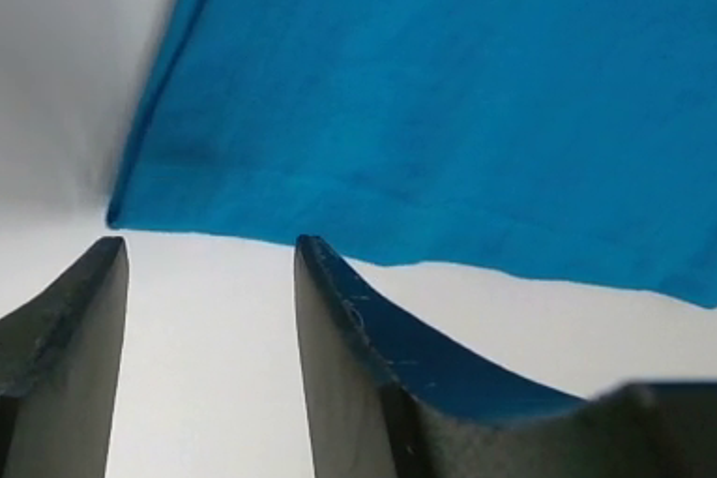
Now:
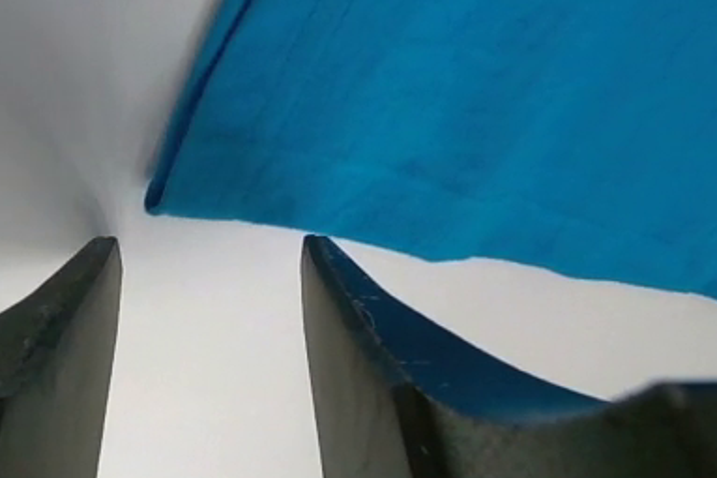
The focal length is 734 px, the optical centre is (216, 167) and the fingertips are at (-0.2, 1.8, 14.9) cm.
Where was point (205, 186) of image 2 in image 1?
[161, 201]
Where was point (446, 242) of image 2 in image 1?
[397, 247]
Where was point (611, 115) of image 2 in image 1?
[545, 123]
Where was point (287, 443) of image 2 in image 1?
[269, 441]
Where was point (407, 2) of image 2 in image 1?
[339, 26]
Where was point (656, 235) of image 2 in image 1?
[602, 236]
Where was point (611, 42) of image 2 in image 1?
[537, 55]
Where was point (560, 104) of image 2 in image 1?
[495, 114]
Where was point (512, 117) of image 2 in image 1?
[449, 127]
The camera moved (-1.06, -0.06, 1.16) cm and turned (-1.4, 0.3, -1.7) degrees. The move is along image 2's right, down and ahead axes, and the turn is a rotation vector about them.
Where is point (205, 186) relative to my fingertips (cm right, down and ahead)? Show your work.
Match in image 1: (161, 201)
Lens distortion: small
Corrected for the turn = (161, 201) rotated by (1.4, -0.3, 1.7) degrees = (156, 181)
Shift in x = 156 - 205 = -49 px
Pixels from centre = 156 - 216 = -60 px
Depth = (focal length * move right - pixels from centre * move ahead) / shift = (734 * (-1.06) - (-60) * 1.16) / (-49) = (-778.04 - (-69.6)) / (-49) = -708.44 / (-49) = 14.5 cm
Right of the camera = (x - centre x) * depth / focal length = (205 - 216) * 14.5 / 734 = -0.2 cm
Down from the camera = (y - centre y) * depth / focal length = (186 - 167) * 14.5 / 734 = 0.4 cm
Offset = (right, down, depth) - fingertips = (-0.2, 0.4, 14.5) - (-0.2, 1.8, 14.9) = (0.0, -1.4, -0.4) cm
Between the fingers? maybe
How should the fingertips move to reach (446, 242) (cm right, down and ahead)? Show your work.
Match in image 1: (397, 247)
Lens distortion: small
Corrected for the turn = (397, 247) rotated by (1.4, -0.3, 1.7) degrees = (390, 234)
Shift in x = 390 - 446 = -56 px
Pixels from centre = 390 - 216 = 174 px
Depth = (focal length * move right - pixels from centre * move ahead) / shift = (734 * (-1.06) - 174 * 1.16) / (-56) = (-778.04 - 201.84) / (-56) = -979.88 / (-56) = 17.5 cm
Right of the camera = (x - centre x) * depth / focal length = (446 - 216) * 17.5 / 734 = 5.5 cm
Down from the camera = (y - centre y) * depth / focal length = (242 - 167) * 17.5 / 734 = 1.8 cm
Offset = (right, down, depth) - fingertips = (5.5, 1.8, 17.5) - (-0.2, 1.8, 14.9) = (5.7, 0.0, 2.6) cm
Between the fingers? no
